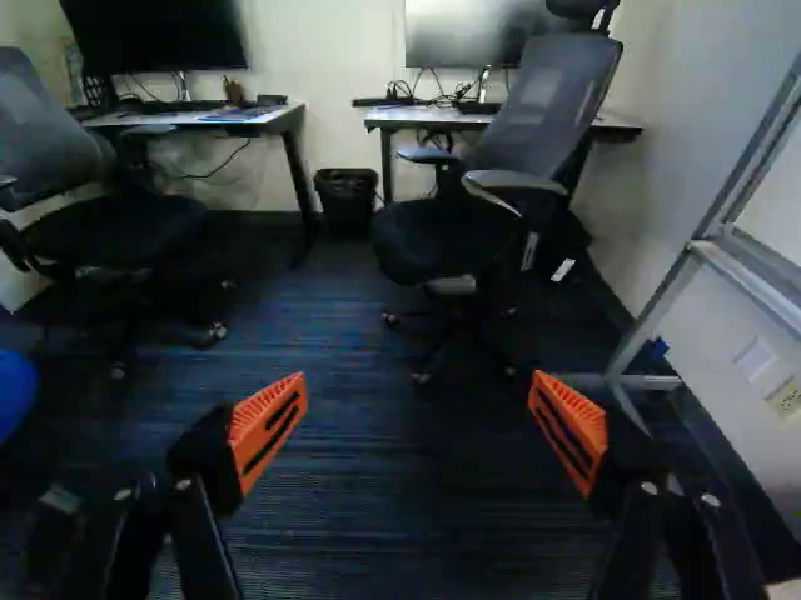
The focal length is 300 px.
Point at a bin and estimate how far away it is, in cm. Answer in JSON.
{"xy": [346, 190], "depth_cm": 184.2}
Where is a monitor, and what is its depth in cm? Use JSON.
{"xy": [123, 36], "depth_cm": 137.1}
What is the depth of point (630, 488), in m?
0.10
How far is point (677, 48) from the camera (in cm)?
110.4
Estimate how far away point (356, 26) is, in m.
1.48
